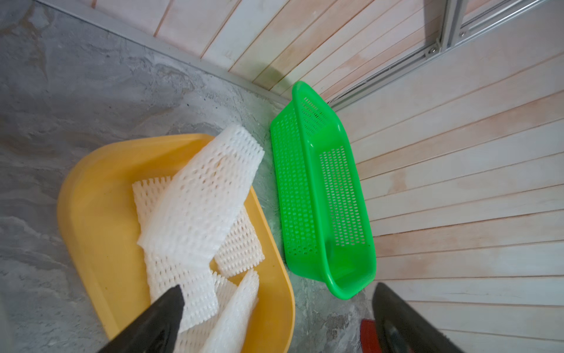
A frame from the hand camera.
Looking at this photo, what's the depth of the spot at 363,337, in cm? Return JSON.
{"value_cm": 48.7}
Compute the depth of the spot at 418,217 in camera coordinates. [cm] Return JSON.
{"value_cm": 58.4}
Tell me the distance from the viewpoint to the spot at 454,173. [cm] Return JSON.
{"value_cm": 52.9}
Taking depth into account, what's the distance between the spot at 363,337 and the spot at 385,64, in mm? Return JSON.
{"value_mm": 679}
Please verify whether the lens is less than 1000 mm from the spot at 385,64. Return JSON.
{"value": true}
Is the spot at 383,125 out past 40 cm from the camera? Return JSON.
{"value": true}
